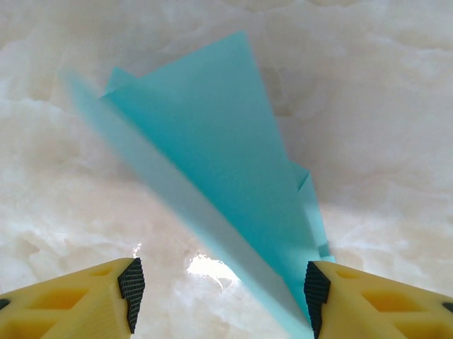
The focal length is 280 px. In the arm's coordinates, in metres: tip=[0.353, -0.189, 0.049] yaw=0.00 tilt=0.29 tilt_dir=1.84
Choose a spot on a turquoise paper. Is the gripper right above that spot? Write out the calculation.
Turquoise paper: at (192, 125)
Where the gripper would land: (230, 231)
Offset right in the image ≈ -0.016 m
Offset up in the image ≈ 0.048 m
Image right, in the arm's axes = (cos(yaw), sin(yaw)) = (cos(0.00), sin(0.00)) = (1.000, 0.000)
Image up, in the arm's axes = (-sin(yaw), cos(yaw)) = (0.000, 1.000)
Move = offset right * image right + offset up * image up = -0.016 * (1.000, 0.000) + 0.048 * (0.000, 1.000) = (-0.016, 0.048) m
Target = tip + move = (0.353, -0.189) + (-0.016, 0.048) = (0.337, -0.141) m
Distance to move = sqrt((-0.016)^2 + 0.048^2) = 0.051 m
Lined up (within 0.02 m)? 0.051 >= 0.02, so no
